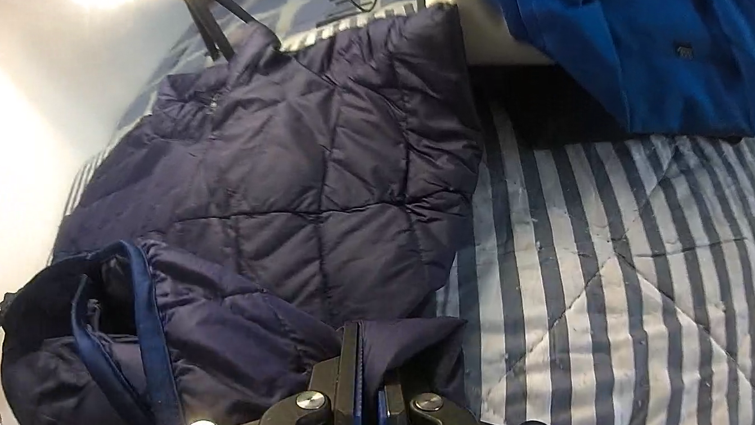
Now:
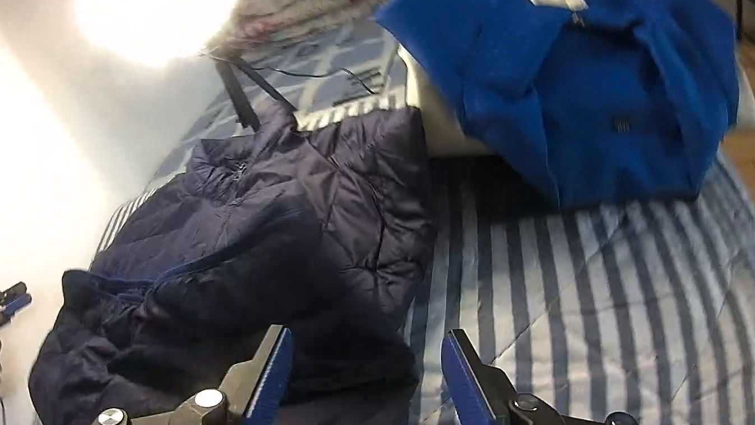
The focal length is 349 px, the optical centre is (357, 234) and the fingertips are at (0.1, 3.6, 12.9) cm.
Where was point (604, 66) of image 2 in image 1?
out of view
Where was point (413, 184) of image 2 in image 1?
[450, 95]
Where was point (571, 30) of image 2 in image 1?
out of view
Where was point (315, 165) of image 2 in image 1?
[307, 85]
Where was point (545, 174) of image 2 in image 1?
[617, 90]
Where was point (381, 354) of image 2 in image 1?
[428, 315]
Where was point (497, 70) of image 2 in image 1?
out of view
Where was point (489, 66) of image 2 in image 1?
out of view
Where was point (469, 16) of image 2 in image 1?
out of view
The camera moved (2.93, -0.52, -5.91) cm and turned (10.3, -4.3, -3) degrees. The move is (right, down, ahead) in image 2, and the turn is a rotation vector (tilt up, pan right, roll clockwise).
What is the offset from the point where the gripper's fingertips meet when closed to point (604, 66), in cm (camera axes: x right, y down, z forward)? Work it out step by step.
Match in image 1: out of view, so can't triangulate
Depth by eye ~ 18.1 cm
Right of the camera ~ 17.7 cm
Down from the camera ~ -12.0 cm
From the fingertips = (right, down, depth) - fingertips = (17.7, -12.0, 18.1) - (0.1, 3.6, 12.9) = (17.6, -15.6, 5.2) cm
Between the fingers? no
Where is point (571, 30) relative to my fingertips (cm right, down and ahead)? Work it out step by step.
Match in image 1: out of view, so can't triangulate
Depth by eye ~ 19.7 cm
Right of the camera ~ 16.6 cm
Down from the camera ~ -15.8 cm
From the fingertips = (right, down, depth) - fingertips = (16.6, -15.8, 19.7) - (0.1, 3.6, 12.9) = (16.5, -19.4, 6.8) cm
Between the fingers? no
